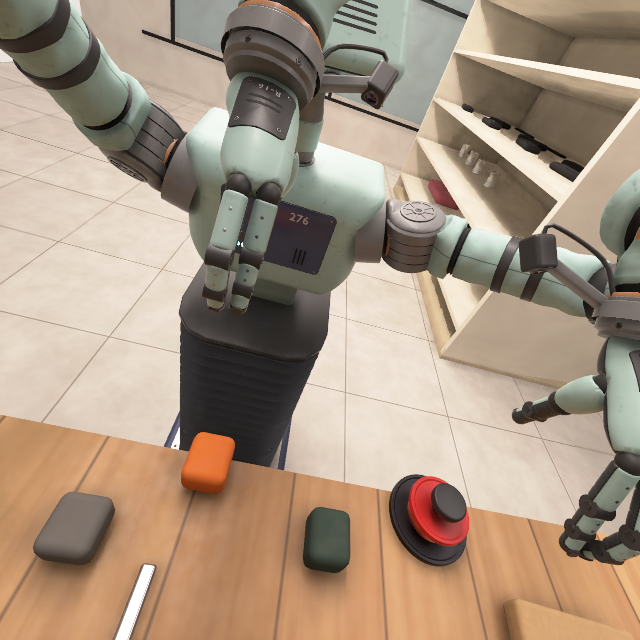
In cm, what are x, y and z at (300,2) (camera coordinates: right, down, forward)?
(-1.1, -18.4, 19.2)

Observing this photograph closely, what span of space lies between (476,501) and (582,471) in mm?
794

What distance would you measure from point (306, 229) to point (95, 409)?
1.28m

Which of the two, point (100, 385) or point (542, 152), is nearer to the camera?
point (100, 385)

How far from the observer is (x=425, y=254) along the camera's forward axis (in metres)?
0.55

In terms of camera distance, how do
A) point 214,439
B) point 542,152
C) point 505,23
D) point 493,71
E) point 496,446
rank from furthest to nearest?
point 493,71
point 505,23
point 542,152
point 496,446
point 214,439

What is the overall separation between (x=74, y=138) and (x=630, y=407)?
158.20 inches

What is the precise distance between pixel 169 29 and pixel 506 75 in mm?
4258

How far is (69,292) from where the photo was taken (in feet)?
5.64

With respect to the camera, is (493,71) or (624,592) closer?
(624,592)

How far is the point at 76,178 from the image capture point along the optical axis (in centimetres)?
251.0

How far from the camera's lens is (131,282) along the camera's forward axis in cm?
189.5

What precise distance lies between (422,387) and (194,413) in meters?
1.45

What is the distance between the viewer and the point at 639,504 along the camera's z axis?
7.81 inches

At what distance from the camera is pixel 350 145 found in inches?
202.82

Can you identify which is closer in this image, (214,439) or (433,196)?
(214,439)

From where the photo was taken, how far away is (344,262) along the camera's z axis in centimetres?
60.9

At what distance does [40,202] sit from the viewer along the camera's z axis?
85.94 inches

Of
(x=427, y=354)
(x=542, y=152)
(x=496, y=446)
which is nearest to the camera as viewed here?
(x=496, y=446)

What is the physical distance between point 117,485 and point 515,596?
58.6 cm

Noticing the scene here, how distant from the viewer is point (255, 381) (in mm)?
736

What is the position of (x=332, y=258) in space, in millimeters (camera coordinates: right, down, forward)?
(23, -111, 597)

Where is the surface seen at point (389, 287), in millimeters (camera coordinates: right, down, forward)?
(555, -260, 2652)
